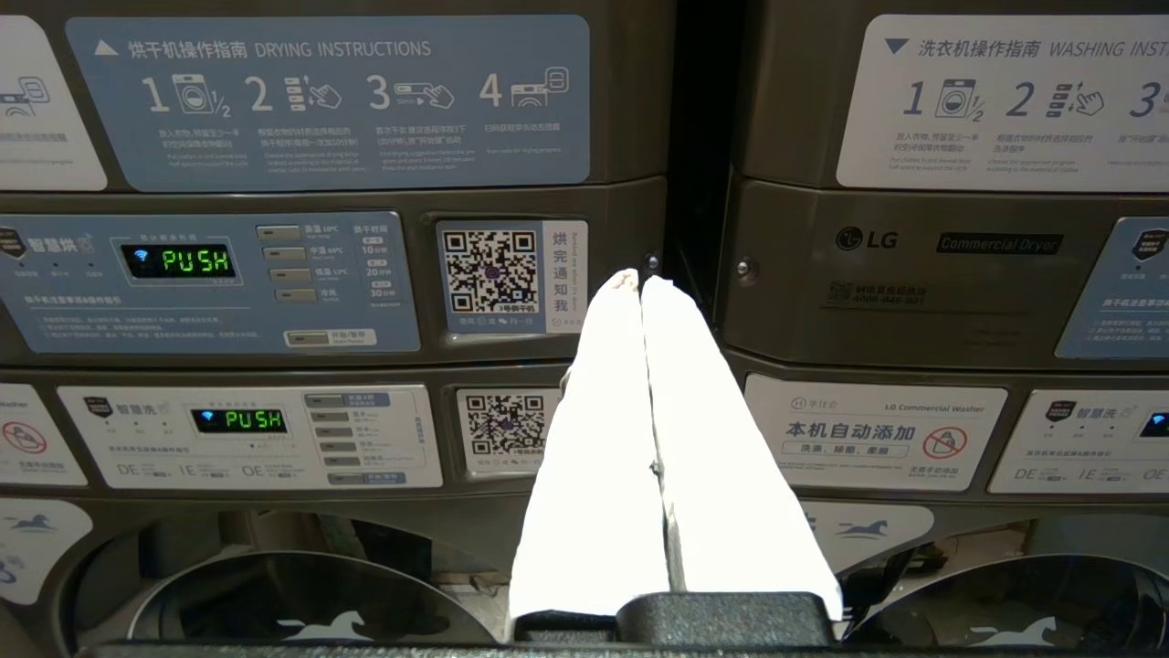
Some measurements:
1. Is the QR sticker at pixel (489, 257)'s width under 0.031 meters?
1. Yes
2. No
2. No
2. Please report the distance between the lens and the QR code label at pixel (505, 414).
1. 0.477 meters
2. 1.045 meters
1. 0.477 meters
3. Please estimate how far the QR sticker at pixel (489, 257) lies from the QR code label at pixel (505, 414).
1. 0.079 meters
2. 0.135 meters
2. 0.135 meters
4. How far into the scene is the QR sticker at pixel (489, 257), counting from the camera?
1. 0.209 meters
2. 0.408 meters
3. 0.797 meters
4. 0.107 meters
2. 0.408 meters
